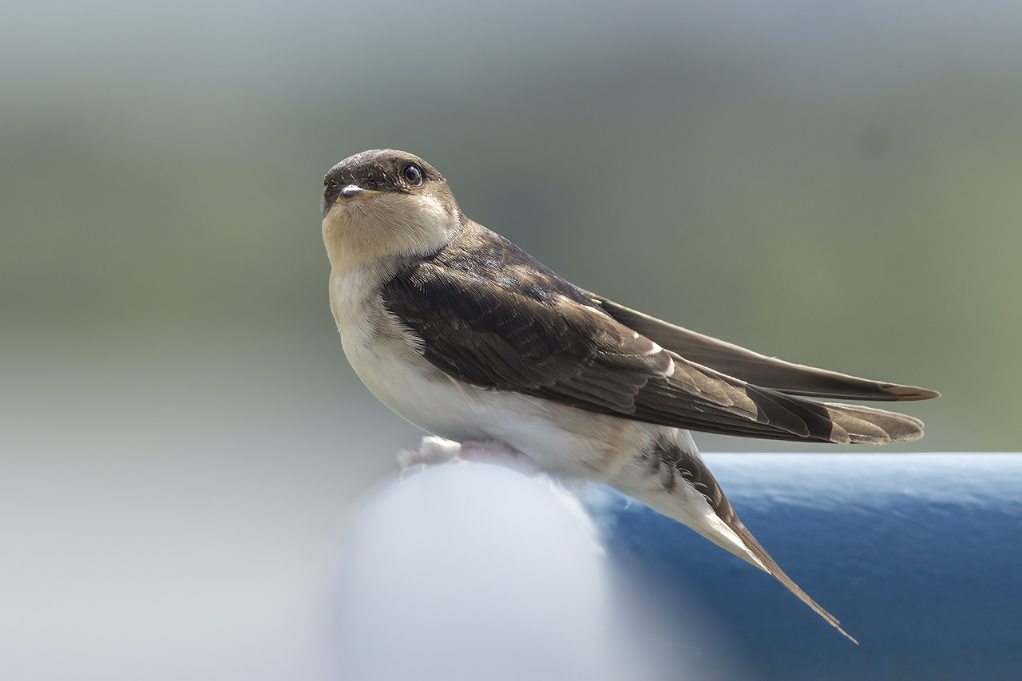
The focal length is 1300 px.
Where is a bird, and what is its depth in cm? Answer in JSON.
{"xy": [562, 359], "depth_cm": 23.8}
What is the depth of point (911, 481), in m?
0.230
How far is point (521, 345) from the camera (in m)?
0.237
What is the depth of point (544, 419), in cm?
23.6
